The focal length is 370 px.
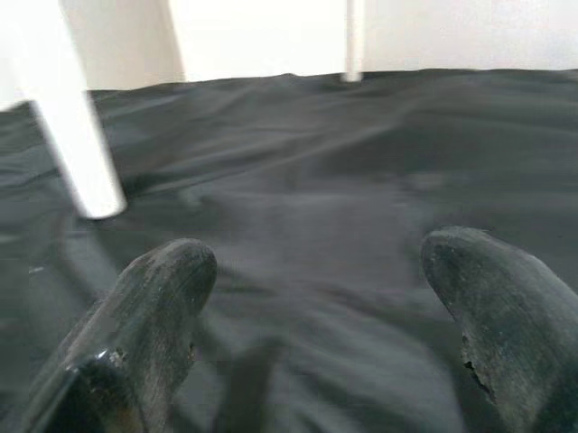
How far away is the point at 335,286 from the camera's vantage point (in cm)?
15.4

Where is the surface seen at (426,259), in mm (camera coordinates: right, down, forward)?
(38, 13, 99)

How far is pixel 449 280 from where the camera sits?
0.09 meters

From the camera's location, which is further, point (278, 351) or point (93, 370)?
point (278, 351)

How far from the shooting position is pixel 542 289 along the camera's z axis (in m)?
0.07

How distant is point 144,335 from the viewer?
65 mm

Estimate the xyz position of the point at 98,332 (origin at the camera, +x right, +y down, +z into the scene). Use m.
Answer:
(-0.032, 0.020, 0.061)

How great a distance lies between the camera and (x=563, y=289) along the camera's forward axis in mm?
64

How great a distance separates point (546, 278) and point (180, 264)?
2.89 inches

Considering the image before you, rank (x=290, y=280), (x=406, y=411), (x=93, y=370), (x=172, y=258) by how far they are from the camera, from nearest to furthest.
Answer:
(x=93, y=370)
(x=172, y=258)
(x=406, y=411)
(x=290, y=280)

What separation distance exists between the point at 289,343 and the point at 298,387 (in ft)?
0.06

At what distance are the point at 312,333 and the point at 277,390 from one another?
0.03 m

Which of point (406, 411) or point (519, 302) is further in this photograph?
point (406, 411)

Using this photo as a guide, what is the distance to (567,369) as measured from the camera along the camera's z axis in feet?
0.19

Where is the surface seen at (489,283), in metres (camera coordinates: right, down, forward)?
(0.041, 0.015, 0.074)

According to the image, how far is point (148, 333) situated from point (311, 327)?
0.280 ft

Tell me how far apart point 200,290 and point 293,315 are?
63mm

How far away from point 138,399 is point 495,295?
7.0 cm

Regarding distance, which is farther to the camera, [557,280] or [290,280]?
[290,280]

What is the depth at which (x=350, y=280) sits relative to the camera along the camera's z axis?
0.510 feet

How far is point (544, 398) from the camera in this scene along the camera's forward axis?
0.198ft

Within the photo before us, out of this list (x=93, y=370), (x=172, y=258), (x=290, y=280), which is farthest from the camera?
(x=290, y=280)

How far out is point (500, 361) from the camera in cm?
7.1
